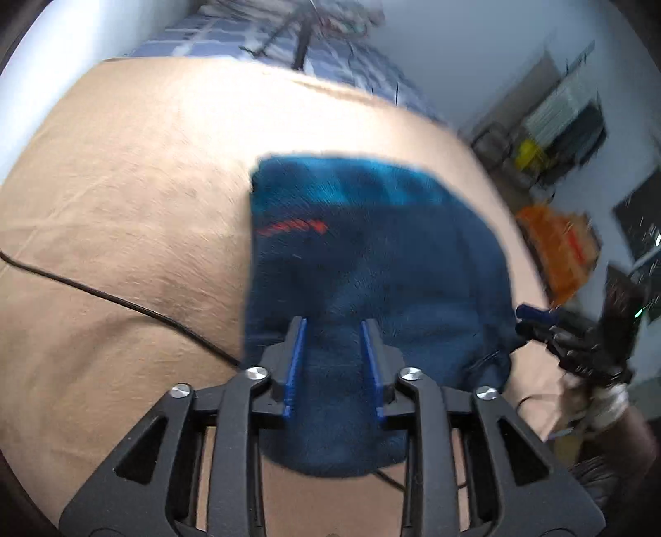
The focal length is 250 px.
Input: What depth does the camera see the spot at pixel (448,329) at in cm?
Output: 17.7 centimetres
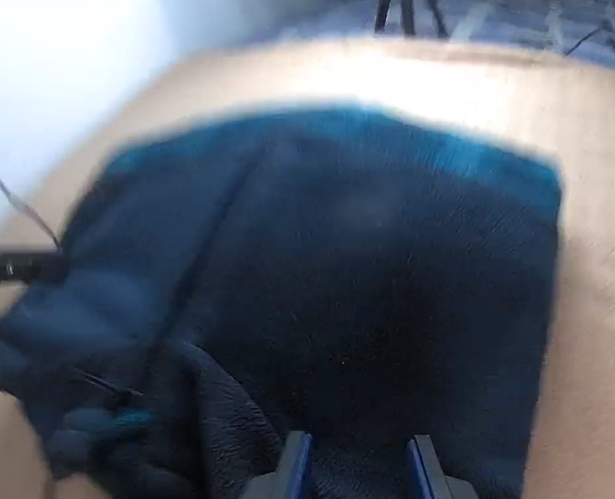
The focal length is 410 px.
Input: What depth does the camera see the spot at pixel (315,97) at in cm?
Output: 41.6 centimetres
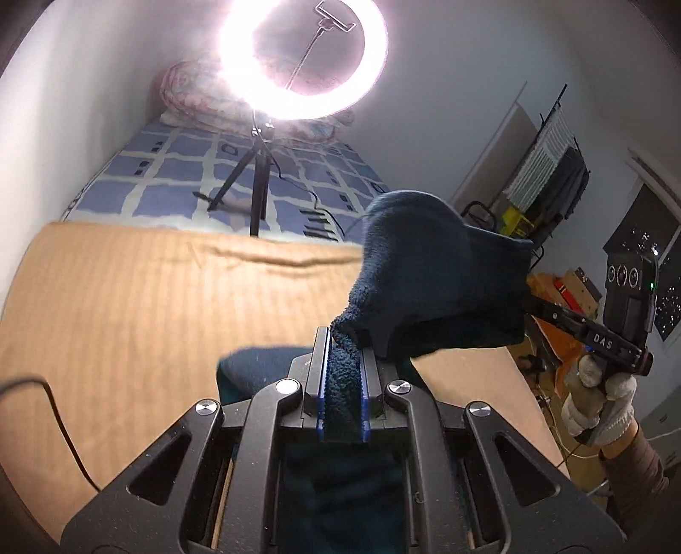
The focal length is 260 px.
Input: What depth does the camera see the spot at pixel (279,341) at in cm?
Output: 33.3 centimetres
